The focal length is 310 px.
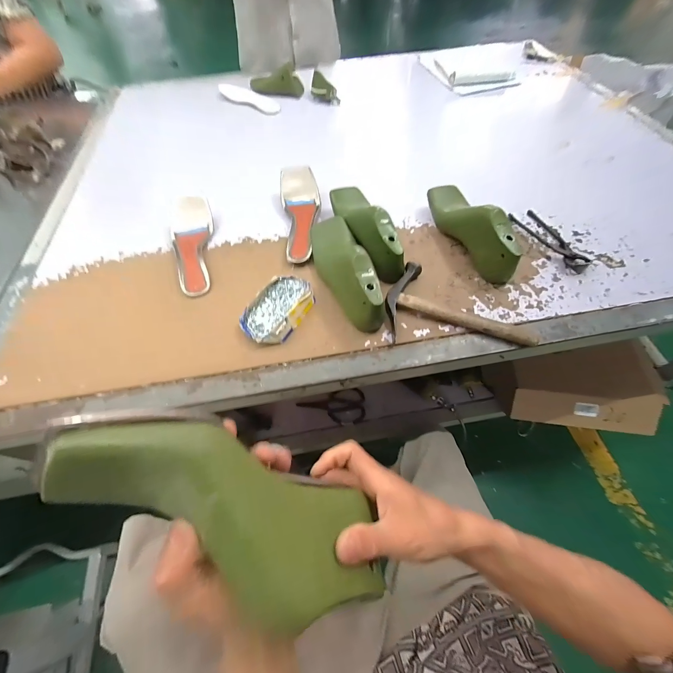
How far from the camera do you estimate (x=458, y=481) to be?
593 mm

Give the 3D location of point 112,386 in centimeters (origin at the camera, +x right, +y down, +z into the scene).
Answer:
(-33.3, 7.4, 45.3)

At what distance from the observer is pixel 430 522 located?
242 millimetres

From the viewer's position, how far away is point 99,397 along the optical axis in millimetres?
445

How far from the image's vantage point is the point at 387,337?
474 millimetres

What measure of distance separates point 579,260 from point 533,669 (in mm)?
571

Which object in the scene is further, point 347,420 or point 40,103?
point 40,103

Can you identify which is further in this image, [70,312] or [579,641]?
[70,312]

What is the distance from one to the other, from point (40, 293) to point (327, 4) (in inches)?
50.59

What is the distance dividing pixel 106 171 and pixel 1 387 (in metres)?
0.589

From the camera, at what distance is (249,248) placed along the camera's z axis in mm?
595

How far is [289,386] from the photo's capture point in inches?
17.29

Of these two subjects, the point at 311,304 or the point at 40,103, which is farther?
the point at 40,103

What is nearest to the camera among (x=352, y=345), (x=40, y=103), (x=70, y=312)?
(x=352, y=345)

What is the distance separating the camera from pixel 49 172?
29.89 inches

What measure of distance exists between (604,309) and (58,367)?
2.828 feet

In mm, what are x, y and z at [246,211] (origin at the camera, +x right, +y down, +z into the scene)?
(-195, -269, 659)

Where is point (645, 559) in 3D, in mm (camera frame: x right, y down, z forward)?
(866, 624, 855)

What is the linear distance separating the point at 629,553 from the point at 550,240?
0.957 m

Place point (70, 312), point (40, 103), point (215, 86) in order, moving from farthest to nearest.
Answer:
point (40, 103)
point (215, 86)
point (70, 312)

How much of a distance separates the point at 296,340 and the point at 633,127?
111.3 centimetres

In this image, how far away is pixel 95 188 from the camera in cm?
72.4

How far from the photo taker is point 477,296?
0.511 meters
